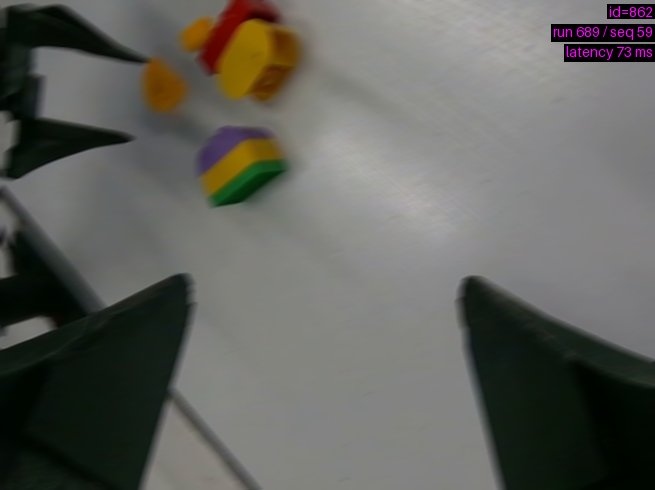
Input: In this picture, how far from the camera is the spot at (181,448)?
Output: roughly 0.546m
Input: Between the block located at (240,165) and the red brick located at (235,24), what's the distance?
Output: roughly 0.105m
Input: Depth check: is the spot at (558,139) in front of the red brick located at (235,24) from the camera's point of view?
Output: yep
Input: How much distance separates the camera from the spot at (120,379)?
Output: roughly 0.106m
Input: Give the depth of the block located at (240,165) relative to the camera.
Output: roughly 0.369m
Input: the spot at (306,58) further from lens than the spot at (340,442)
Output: nope
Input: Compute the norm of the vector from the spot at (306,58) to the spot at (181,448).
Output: roughly 0.446m
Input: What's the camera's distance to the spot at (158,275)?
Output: roughly 0.515m
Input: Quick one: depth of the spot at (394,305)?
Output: roughly 0.350m
